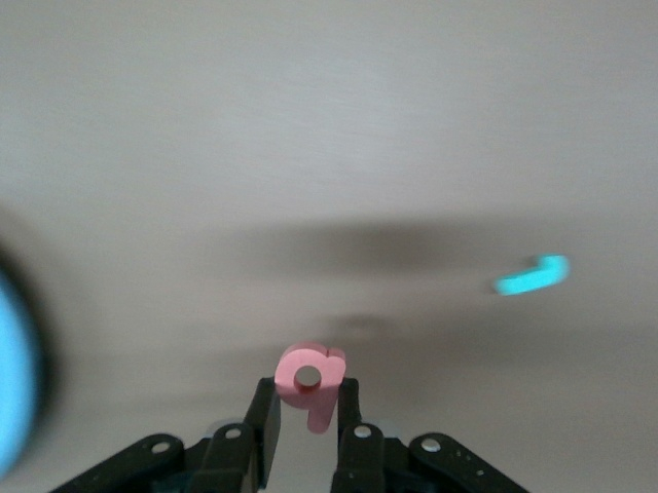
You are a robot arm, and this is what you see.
Question: Is the surface at (x=264, y=28) nearer to the camera than the surface at (x=459, y=423), or the other way round?
Answer: The surface at (x=264, y=28)

